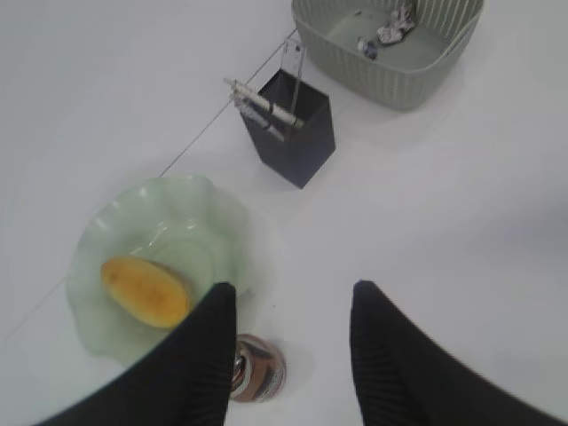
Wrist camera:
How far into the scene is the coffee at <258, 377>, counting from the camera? 37.2 cm or so.
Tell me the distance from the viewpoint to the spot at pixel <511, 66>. Looks like 55.8 cm.
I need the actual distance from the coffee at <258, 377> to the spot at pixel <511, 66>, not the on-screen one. Estimated: 48.2 cm.
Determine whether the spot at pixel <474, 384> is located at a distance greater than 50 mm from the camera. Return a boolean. true
